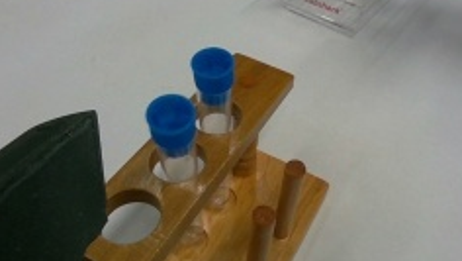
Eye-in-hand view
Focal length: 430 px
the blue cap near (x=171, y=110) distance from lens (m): 0.14
